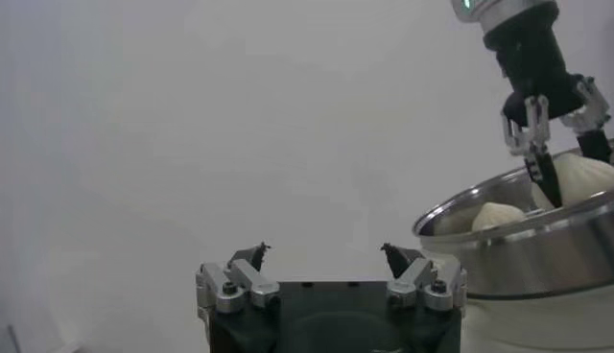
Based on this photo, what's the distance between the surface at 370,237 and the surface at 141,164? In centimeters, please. 50.1 centimeters
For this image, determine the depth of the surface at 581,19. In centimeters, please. 70.9 centimeters
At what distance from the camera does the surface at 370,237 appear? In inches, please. 26.5 inches
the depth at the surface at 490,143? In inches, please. 27.0 inches
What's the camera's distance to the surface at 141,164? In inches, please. 25.4 inches
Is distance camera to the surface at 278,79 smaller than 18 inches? no
